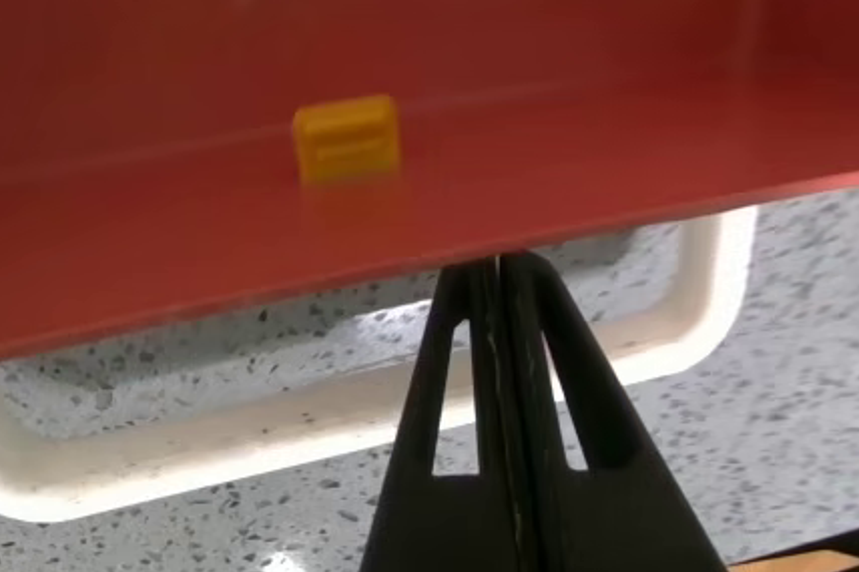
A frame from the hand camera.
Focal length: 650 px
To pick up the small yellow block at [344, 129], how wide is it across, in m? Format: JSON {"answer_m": 0.015}
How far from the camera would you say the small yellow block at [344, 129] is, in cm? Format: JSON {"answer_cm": 9.2}
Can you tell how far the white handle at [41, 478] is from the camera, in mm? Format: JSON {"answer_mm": 112}
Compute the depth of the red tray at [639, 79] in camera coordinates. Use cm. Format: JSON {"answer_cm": 13.5}
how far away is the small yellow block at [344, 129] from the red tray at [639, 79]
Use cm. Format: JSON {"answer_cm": 7.4}
